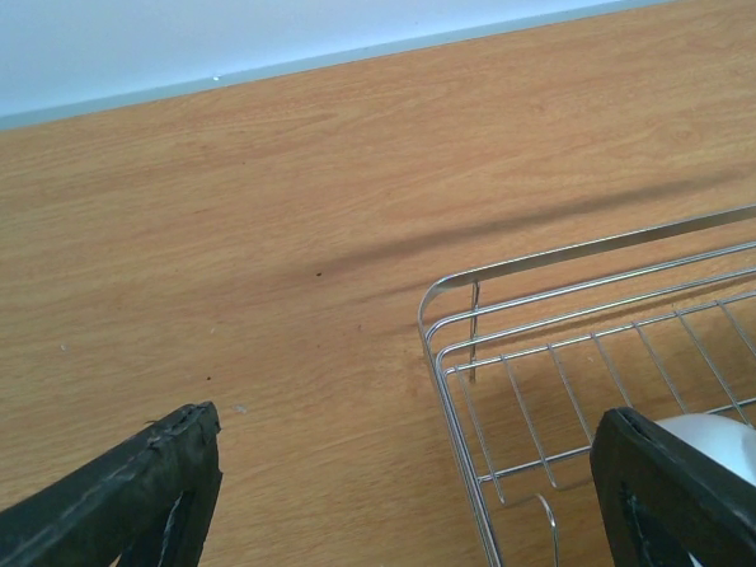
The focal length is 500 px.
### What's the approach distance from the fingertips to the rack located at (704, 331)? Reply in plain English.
The fingertips would draw level with the rack located at (704, 331) after a forward move of 21.5 cm.

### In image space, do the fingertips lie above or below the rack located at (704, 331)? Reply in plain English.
The fingertips appear below the rack located at (704, 331) in the camera image.

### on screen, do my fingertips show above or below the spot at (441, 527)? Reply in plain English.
In the photo, the fingertips are above the spot at (441, 527).

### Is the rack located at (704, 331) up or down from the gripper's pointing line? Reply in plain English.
In the gripper's frame, pointing straight at the rack located at (704, 331) requires the gripper to move down.

